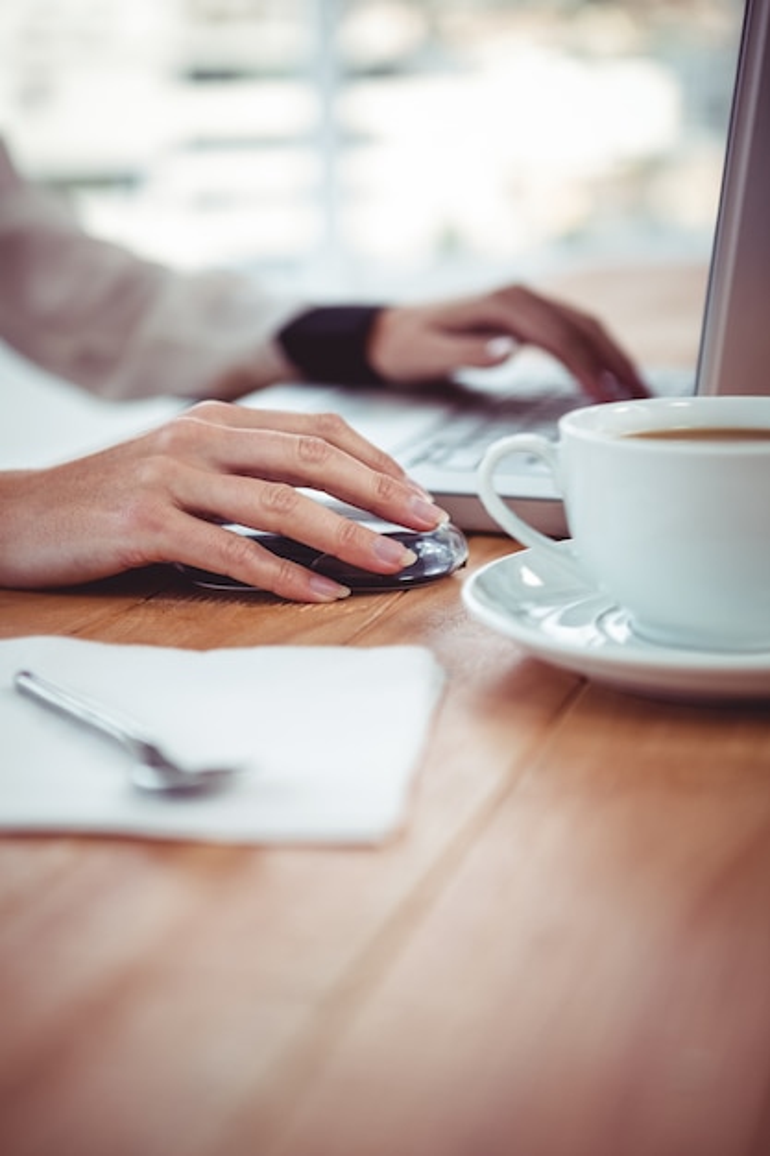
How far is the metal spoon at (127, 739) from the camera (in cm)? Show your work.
Edges: (14, 687), (224, 788)
Physical span across the line of sight ≈ 8.4 cm
Apparent span = √((224 - 14)² + (788 - 687)²) = 233 px
Focal length ≈ 1290 px
Depth = focal length × physical span / apparent span = 1290 × 8.4 / 233 = 46.5 cm
